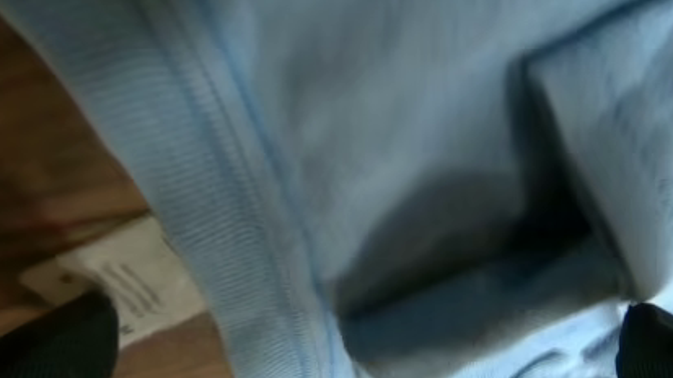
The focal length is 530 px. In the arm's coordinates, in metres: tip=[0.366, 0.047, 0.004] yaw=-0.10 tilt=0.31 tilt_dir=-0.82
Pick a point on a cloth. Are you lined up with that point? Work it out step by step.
Cloth: pixel (385, 85)
Spot straight below the gripper: (352, 274)
Gap right in the image ≈ 0.006 m
Gap up in the image ≈ 0.042 m
Image right, in the arm's axes = (cos(yaw), sin(yaw)) = (cos(-0.10), sin(-0.10)) = (0.995, -0.100)
Image up, in the arm's axes = (-sin(yaw), cos(yaw)) = (0.100, 0.995)
Move = gap right * image right + gap up * image up = 0.006 * (0.995, -0.100) + 0.042 * (0.100, 0.995) = (0.010, 0.041) m
Target = tip + move = (0.366, 0.047) + (0.010, 0.041) = (0.376, 0.088) m
Distance to move = sqrt(0.010^2 + 0.041^2) = 0.042 m
Lined up (within 0.02 m)? 0.042 >= 0.02, so no
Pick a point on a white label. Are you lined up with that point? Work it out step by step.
White label: pixel (114, 279)
Spot straight below the gripper: (352, 274)
Gap right in the image ≈ -0.042 m
Gap up in the image ≈ 0.008 m
Image right, in the arm's axes = (cos(yaw), sin(yaw)) = (cos(-0.10), sin(-0.10)) = (0.995, -0.100)
Image up, in the arm's axes = (-sin(yaw), cos(yaw)) = (0.100, 0.995)
Move = gap right * image right + gap up * image up = -0.042 * (0.995, -0.100) + 0.008 * (0.100, 0.995) = (-0.041, 0.012) m
Target = tip + move = (0.366, 0.047) + (-0.041, 0.012) = (0.325, 0.059) m
Distance to move = sqrt((-0.041)^2 + 0.012^2) = 0.043 m
Lined up (within 0.02 m)? 0.043 >= 0.02, so no
